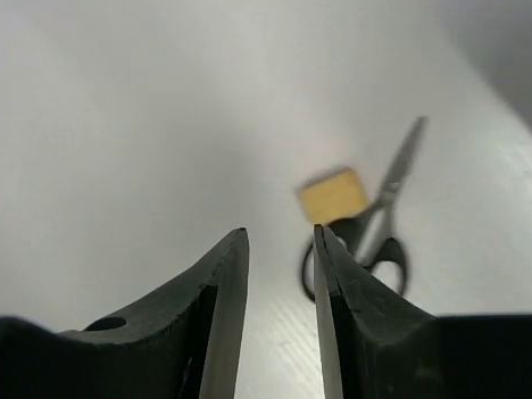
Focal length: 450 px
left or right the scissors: right
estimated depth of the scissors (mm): 250
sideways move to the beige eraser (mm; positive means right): 26
